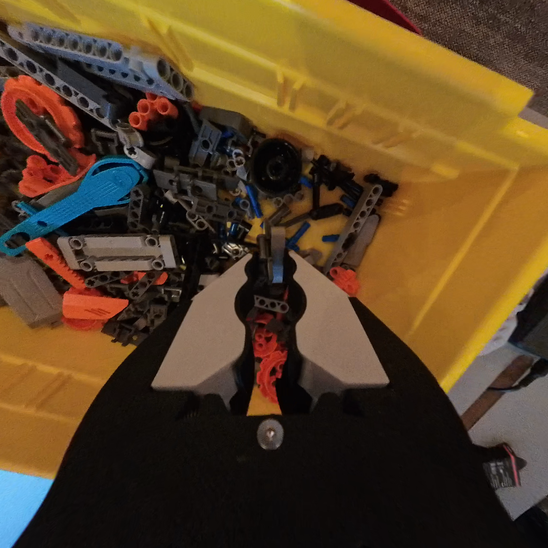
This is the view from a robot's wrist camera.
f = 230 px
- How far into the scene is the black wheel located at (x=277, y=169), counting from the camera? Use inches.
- Looks like 5.4 in.
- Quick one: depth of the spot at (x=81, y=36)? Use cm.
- Maybe 9.6 cm.
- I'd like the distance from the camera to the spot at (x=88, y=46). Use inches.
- 3.9 in from the camera.
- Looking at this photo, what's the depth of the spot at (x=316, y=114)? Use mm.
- Close to 101 mm.
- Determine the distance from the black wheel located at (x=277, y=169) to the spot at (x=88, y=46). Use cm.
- Best guess: 9.7 cm.
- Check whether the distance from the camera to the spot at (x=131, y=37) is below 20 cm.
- yes
